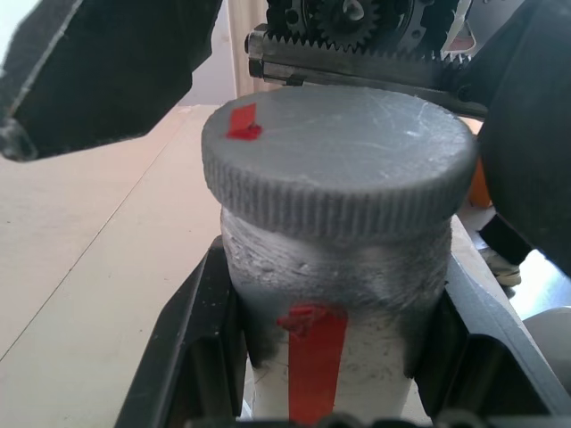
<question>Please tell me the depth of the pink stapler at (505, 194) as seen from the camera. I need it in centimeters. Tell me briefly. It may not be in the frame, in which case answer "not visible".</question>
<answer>not visible</answer>
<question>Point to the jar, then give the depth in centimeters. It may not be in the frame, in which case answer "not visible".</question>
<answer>(357, 267), 5.5 cm</answer>
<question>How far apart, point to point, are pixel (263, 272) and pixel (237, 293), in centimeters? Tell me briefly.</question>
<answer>Roughly 1.2 cm in a straight line.</answer>
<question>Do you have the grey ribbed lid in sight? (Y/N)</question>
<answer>Y</answer>
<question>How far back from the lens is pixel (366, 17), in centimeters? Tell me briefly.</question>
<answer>Looks like 9.1 cm.</answer>
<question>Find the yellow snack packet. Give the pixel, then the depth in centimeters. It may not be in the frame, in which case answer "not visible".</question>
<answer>not visible</answer>
